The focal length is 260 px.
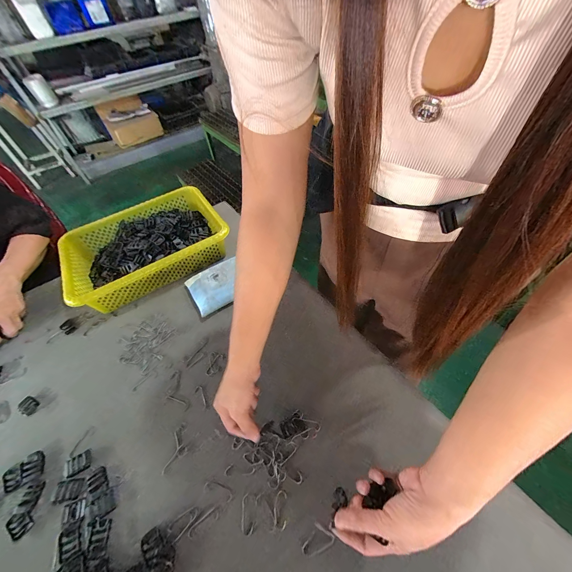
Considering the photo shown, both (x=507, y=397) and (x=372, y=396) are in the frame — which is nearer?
(x=507, y=397)

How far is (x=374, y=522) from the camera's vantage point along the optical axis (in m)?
0.26

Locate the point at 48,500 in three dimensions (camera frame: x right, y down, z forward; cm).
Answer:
(-34.4, 31.2, 37.3)

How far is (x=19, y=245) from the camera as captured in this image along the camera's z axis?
638mm

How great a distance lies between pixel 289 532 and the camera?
337 mm

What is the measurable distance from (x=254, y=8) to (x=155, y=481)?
1.785 ft

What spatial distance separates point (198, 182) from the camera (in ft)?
5.23

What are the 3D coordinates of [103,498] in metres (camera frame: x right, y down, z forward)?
(-0.265, 0.308, 0.372)

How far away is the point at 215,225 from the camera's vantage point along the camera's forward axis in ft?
2.13

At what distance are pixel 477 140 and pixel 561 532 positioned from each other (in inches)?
18.85

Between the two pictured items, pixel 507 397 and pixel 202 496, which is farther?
pixel 202 496

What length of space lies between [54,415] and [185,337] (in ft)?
0.80

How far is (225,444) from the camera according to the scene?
403 millimetres

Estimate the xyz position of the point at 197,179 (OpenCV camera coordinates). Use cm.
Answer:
(-55.1, -66.2, 160.3)

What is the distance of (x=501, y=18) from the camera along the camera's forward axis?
0.12 meters

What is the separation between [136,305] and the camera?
0.59 m

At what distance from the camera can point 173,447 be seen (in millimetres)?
407

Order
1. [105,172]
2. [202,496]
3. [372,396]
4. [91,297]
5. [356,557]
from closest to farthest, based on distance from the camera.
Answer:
[356,557]
[202,496]
[372,396]
[91,297]
[105,172]

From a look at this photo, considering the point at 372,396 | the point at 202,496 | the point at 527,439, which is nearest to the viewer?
the point at 527,439

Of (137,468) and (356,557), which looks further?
(137,468)

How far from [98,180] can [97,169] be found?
8.6 centimetres

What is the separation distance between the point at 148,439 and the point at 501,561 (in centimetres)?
49.8

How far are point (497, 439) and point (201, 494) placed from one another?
14.82 inches
